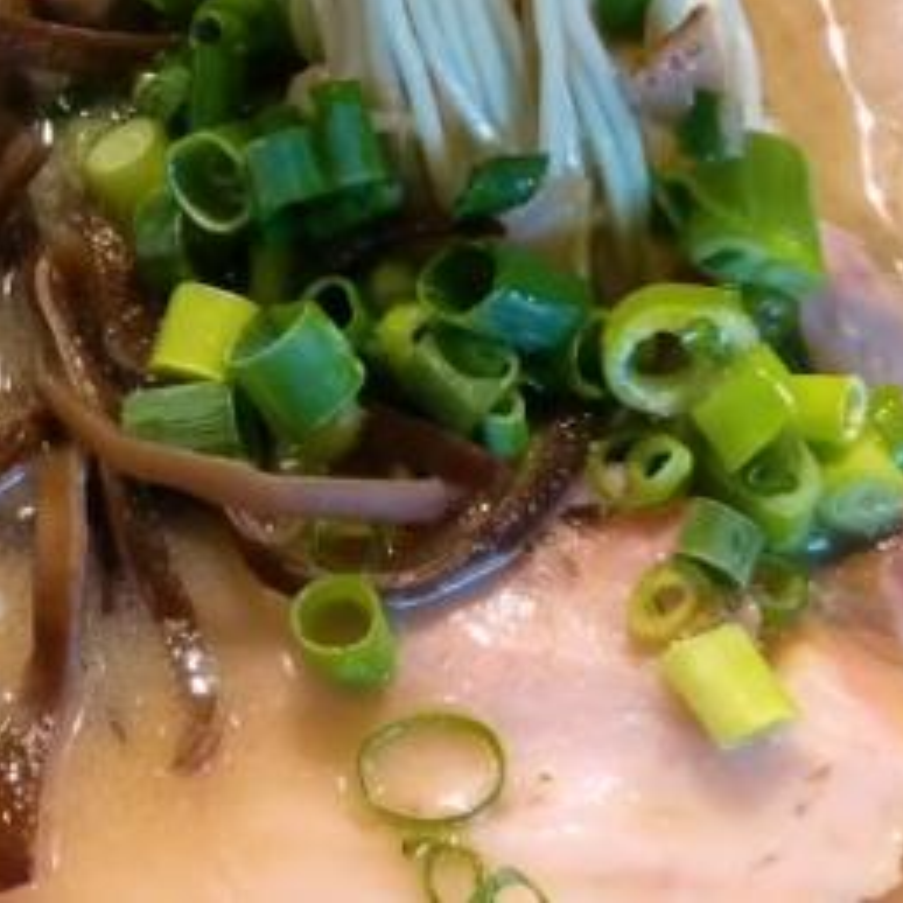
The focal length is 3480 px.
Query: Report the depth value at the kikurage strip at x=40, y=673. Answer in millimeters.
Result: About 314 millimeters.
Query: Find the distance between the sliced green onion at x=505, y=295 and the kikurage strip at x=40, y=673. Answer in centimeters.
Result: About 5 centimeters.
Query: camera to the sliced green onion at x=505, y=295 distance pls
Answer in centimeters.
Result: About 32 centimeters.
